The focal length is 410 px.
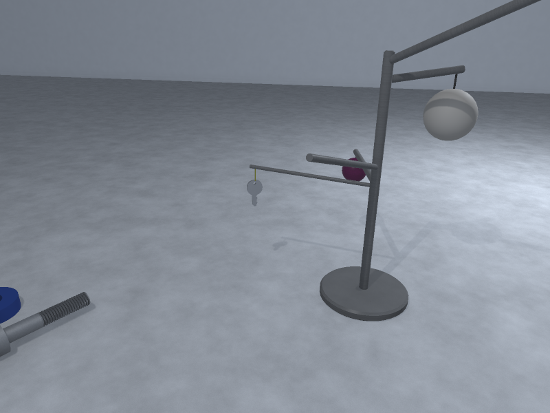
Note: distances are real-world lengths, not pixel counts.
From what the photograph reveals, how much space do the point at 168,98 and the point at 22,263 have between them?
2172 mm

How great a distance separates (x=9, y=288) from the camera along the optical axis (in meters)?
0.580

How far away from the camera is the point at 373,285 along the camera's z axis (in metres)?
0.611

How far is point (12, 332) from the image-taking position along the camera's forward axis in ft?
1.590

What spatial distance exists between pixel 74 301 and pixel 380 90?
480 mm

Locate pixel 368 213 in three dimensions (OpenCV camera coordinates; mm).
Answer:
(127, 9, 558)

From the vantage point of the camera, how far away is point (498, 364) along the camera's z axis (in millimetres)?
482

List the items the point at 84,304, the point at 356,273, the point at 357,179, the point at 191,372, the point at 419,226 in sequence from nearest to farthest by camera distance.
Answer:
the point at 191,372 → the point at 84,304 → the point at 356,273 → the point at 357,179 → the point at 419,226

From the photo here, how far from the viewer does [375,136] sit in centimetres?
52.0

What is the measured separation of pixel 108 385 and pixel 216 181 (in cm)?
70.9

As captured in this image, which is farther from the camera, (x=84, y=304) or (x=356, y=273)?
(x=356, y=273)

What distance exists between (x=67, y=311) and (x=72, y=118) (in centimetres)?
169.6

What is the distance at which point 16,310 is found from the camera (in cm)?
55.7

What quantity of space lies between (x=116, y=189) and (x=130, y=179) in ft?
0.260

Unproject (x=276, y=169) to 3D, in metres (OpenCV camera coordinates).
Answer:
(0.002, -0.053, 0.586)

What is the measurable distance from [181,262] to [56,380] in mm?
274

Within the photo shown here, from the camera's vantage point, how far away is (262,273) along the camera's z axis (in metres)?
0.665

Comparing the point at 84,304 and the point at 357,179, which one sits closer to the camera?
the point at 84,304

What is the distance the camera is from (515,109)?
244.0cm

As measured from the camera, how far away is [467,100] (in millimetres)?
509

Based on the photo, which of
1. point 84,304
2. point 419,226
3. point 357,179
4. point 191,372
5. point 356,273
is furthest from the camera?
point 419,226

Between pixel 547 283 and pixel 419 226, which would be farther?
pixel 419 226

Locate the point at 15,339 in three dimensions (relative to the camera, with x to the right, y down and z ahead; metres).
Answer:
(-0.310, 0.158, 0.488)
